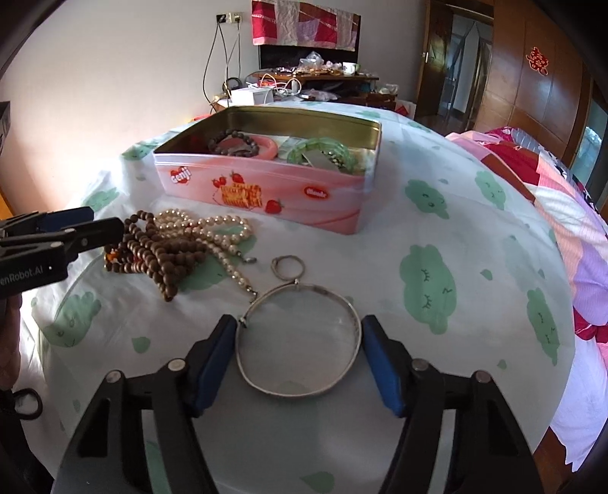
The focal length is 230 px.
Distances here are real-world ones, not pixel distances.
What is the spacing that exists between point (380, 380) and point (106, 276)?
18.5 cm

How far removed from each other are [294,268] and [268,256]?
0.064ft

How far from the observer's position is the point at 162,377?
0.202 ft

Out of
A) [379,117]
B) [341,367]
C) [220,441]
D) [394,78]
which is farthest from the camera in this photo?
[394,78]

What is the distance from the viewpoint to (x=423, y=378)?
0.061 meters

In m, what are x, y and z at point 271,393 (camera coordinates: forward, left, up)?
(0.094, 0.012, -0.062)

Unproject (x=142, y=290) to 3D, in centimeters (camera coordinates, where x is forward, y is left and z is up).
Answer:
(12.9, 10.3, -2.1)

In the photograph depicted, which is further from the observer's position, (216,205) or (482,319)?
(216,205)

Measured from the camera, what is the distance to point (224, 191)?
17.4cm

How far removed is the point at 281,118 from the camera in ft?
0.829

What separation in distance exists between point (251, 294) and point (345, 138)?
8.55 inches

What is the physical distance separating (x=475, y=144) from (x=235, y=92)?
116.2cm

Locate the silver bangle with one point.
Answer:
[298,342]

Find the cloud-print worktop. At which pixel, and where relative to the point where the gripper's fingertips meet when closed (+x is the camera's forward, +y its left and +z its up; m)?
(456, 304), offset (-0.006, -0.103, 0.007)

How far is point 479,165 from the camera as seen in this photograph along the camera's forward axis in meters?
0.241

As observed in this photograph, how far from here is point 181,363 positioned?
0.071 meters

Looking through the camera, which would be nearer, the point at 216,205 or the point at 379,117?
the point at 216,205

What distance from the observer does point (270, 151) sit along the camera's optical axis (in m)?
0.235

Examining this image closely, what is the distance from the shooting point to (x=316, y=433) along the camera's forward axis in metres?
0.082
